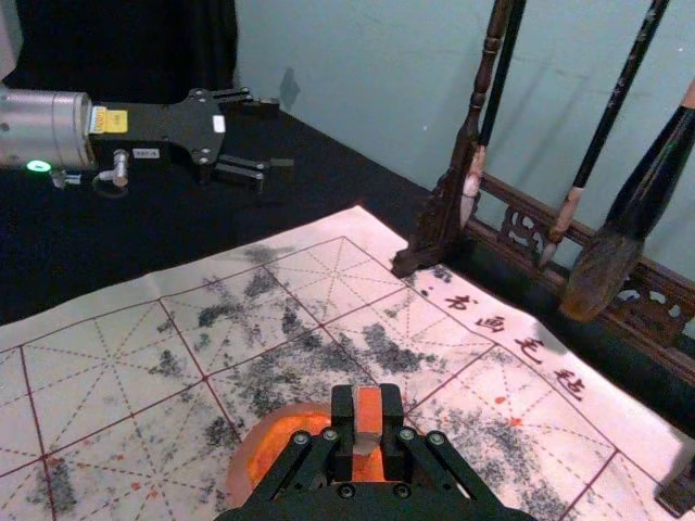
Query: Find the distance between the spot at (x=115, y=350) and the camera. Answer in cm. Tell me briefly.
Result: About 30.9 cm from the camera.
Query: Find the distance between the orange-ended block located at (x=370, y=411) and the camera. Answer in cm. Tell me briefly.
Result: About 14.5 cm from the camera.
Query: Find the distance between the spot at (x=551, y=394) and the camera. Answer in cm. Tell me briefly.
Result: About 29.4 cm from the camera.
Query: Find the distance between the spot at (x=64, y=379) and the camera. Answer in cm. Tell me briefly.
Result: About 28.6 cm from the camera.
Query: Find the distance between the spot at (x=443, y=193) and the camera. Answer in cm. Tell me briefly.
Result: About 37.0 cm from the camera.
Query: Find the distance between the spot at (x=445, y=309) and the camera. Answer in cm. Tell me briefly.
Result: About 36.8 cm from the camera.
Query: Estimate the distance between the camera and the spot at (x=222, y=251). Answer in cm. Answer in a sentence.
Result: It's about 41.8 cm away.
Query: How much is the distance from the orange-ended block located at (x=370, y=411) to the spot at (x=590, y=475), in cm? Tell me briefly.
Result: Somewhere around 18.7 cm.
